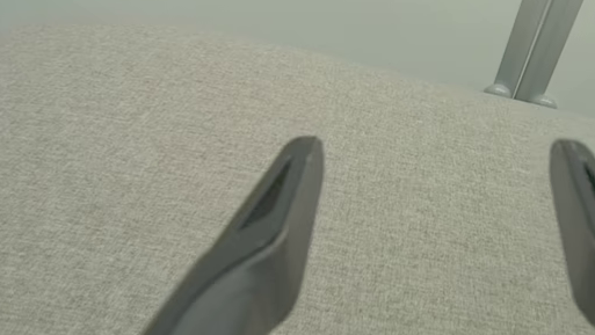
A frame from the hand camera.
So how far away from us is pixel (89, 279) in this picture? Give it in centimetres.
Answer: approximately 25 cm
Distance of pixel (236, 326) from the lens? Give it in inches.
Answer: approximately 3 in
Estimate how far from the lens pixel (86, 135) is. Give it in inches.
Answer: approximately 13 in
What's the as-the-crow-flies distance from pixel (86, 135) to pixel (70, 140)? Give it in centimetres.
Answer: approximately 1 cm
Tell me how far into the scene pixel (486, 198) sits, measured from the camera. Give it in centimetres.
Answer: approximately 30 cm
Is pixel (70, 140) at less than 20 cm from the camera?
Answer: no
